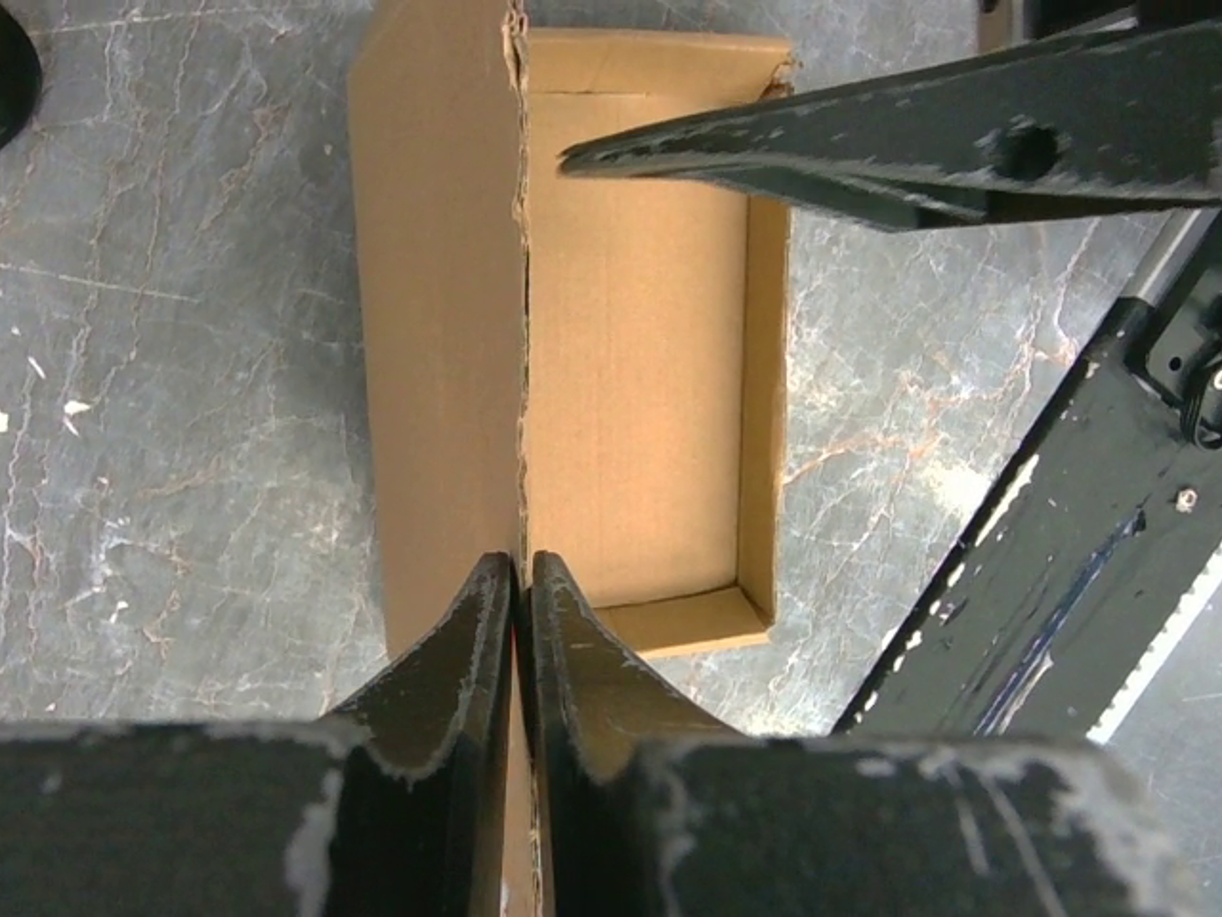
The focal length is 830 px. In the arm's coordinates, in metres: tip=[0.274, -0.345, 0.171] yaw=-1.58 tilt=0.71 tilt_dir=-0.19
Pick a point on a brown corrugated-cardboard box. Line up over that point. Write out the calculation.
Brown corrugated-cardboard box: at (569, 300)
Where the gripper would land: (454, 431)
Offset right in the picture ≈ 0.043 m
Offset up in the picture ≈ 0.046 m
Picture right, in the arm's axes = (cos(yaw), sin(yaw)) = (cos(-1.58), sin(-1.58)) = (-0.009, -1.000)
Picture up, in the arm's axes = (-sin(yaw), cos(yaw)) = (1.000, -0.009)
Move = offset right × picture right + offset up × picture up = 0.043 × (-0.009, -1.000) + 0.046 × (1.000, -0.009) = (0.046, -0.043) m
Goal = tip + move = (0.274, -0.345) + (0.046, -0.043) = (0.320, -0.388) m
Length of the move = √(0.046² + (-0.043)²) = 0.063 m
Lined up already (within 0.02 m)? 0.063 ≥ 0.02, so no
